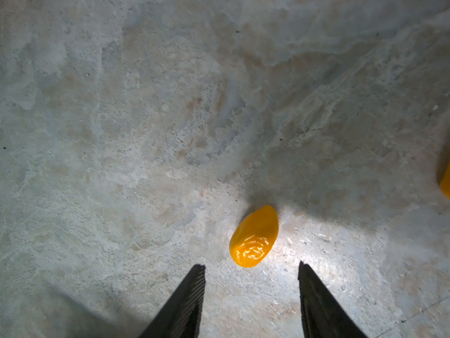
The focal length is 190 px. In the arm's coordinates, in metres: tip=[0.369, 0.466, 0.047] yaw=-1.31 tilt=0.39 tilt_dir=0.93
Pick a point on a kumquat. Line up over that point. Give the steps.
Kumquat: at (254, 237)
Spot straight below the gripper: (255, 253)
Error right in the image ≈ -0.001 m
Error up in the image ≈ 0.009 m
Image right, in the arm's axes = (cos(yaw), sin(yaw)) = (cos(-1.31), sin(-1.31)) = (0.258, -0.966)
Image up, in the arm's axes = (-sin(yaw), cos(yaw)) = (0.966, 0.258)
Move = error right * image right + error up * image up = -0.001 * (0.258, -0.966) + 0.009 * (0.966, 0.258) = (0.008, 0.003) m
New position = tip + move = (0.369, 0.466) + (0.008, 0.003) = (0.377, 0.469) m
Length of the move = sqrt(0.008^2 + 0.003^2) = 0.009 m
Lined up to begin with (within 0.02 m)? 0.009 < 0.02, so yes
